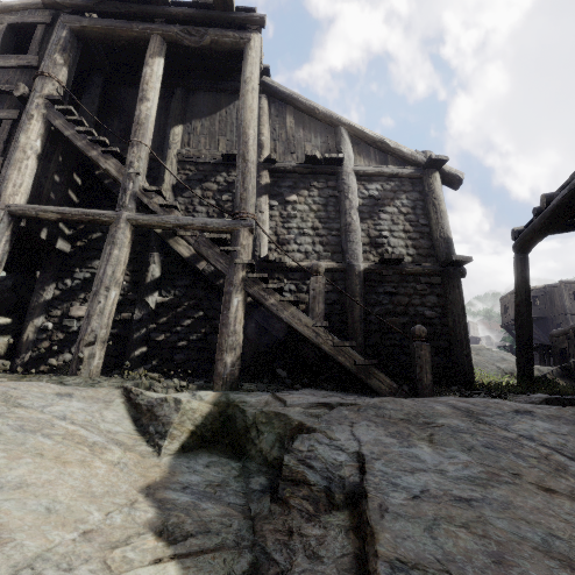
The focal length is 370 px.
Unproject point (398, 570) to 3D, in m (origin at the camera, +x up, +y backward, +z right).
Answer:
(-1.92, -2.68, 0.76)

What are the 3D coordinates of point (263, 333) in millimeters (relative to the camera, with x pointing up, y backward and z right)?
(-1050, -8848, -559)

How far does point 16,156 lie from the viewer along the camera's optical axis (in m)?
7.33

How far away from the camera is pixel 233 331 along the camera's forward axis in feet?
21.6

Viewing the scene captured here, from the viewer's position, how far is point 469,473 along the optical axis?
133 inches

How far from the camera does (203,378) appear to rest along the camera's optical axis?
8271mm

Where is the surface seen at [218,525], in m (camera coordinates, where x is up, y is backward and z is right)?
(-2.15, -3.56, -0.63)

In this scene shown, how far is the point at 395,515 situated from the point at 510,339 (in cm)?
5764

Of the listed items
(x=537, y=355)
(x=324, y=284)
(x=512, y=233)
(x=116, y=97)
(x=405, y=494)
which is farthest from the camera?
(x=537, y=355)

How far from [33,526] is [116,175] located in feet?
20.7

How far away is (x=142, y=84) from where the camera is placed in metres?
8.00

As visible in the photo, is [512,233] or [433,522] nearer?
[433,522]

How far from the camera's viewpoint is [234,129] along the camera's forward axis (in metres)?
10.4

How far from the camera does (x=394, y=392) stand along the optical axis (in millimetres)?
6467

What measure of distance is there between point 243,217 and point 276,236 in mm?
2485

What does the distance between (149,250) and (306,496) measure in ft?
23.4

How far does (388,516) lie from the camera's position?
122 inches

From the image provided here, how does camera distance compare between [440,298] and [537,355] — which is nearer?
[440,298]

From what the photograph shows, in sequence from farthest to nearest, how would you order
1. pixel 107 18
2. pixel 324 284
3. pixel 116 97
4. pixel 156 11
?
1. pixel 116 97
2. pixel 107 18
3. pixel 156 11
4. pixel 324 284

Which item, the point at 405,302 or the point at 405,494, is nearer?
the point at 405,494

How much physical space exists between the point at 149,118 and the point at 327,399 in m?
6.84

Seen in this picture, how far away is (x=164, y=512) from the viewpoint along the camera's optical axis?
11.4 ft

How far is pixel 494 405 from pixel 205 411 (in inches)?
136
